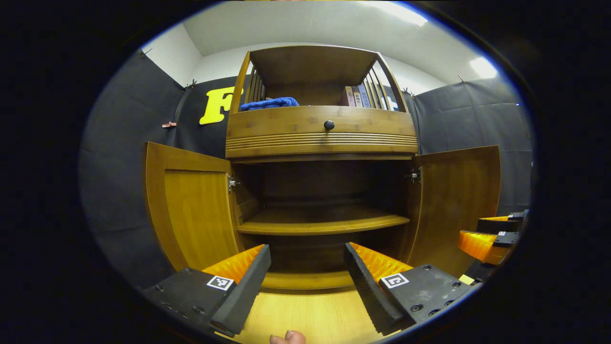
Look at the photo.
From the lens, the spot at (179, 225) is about 0.17 meters away.
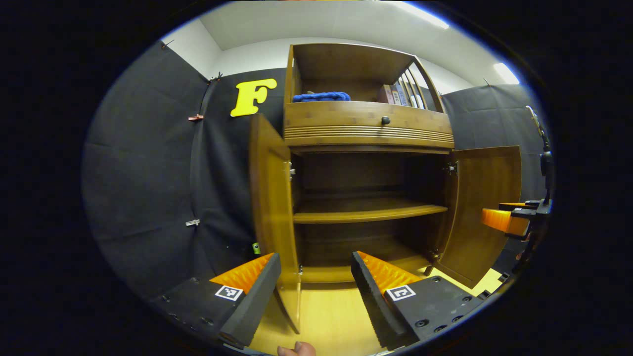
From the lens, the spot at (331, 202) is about 0.69 meters away.
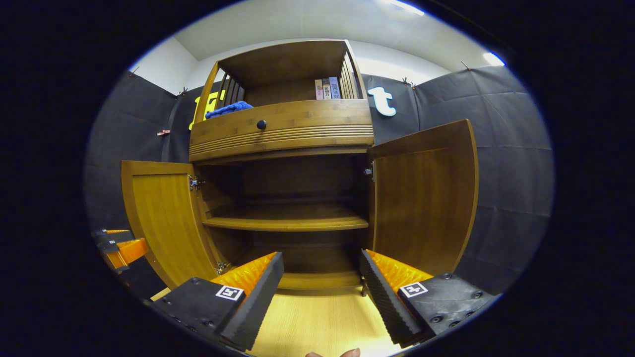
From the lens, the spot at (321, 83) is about 0.60 meters away.
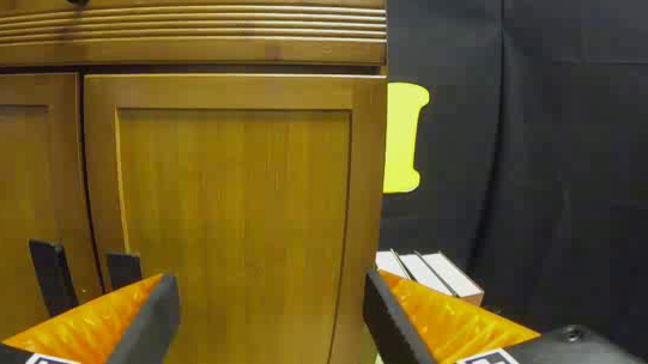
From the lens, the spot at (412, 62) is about 0.95 meters away.
